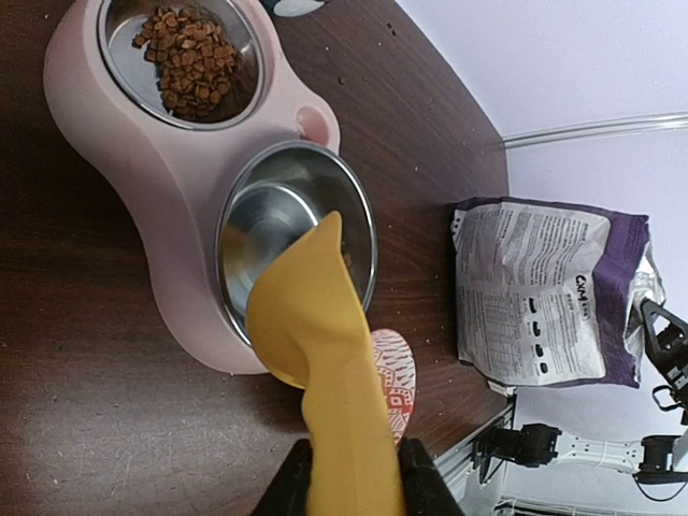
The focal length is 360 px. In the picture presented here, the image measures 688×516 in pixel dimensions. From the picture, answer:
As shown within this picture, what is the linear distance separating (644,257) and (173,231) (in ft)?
1.393

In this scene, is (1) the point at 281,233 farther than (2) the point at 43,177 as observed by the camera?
Yes

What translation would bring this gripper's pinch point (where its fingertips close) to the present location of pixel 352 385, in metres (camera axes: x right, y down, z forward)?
(-0.001, -0.021, 0.003)

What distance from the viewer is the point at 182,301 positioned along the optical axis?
0.188m

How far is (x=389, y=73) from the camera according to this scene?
433mm

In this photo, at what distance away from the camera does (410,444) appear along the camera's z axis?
86 mm

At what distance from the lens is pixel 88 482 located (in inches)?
5.84

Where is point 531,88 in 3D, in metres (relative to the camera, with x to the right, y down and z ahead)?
(0.407, -0.412, 0.690)

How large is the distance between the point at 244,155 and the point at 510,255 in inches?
12.15

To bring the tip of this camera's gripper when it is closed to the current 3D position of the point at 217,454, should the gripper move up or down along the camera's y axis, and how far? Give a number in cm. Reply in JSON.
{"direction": "down", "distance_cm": 7.9}

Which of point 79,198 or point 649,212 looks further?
point 649,212

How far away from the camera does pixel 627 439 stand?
0.657m

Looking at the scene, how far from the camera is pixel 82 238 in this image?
0.164 meters

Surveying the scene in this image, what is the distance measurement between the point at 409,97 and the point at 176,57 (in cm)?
36.0

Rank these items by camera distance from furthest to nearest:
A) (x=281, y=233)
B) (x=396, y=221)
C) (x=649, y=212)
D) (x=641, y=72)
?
(x=649, y=212) > (x=641, y=72) > (x=396, y=221) > (x=281, y=233)

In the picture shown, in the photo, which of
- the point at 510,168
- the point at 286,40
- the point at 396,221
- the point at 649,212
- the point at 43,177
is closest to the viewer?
the point at 43,177

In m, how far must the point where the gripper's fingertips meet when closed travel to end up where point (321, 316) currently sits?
0.046

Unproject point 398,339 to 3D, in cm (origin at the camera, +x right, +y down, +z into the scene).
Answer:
(3.9, 6.1, 30.7)

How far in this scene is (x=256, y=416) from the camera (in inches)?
9.94

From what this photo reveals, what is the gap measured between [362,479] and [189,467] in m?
0.196

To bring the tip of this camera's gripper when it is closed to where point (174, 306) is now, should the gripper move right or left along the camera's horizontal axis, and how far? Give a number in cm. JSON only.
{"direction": "left", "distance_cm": 10.5}

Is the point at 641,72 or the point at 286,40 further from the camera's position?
the point at 641,72

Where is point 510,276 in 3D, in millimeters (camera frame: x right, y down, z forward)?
(177, 9, 382)

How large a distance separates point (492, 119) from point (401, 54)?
1.593 feet

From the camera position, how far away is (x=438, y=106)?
1.802ft

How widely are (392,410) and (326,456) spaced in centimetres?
26.4

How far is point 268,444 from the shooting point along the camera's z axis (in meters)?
0.258
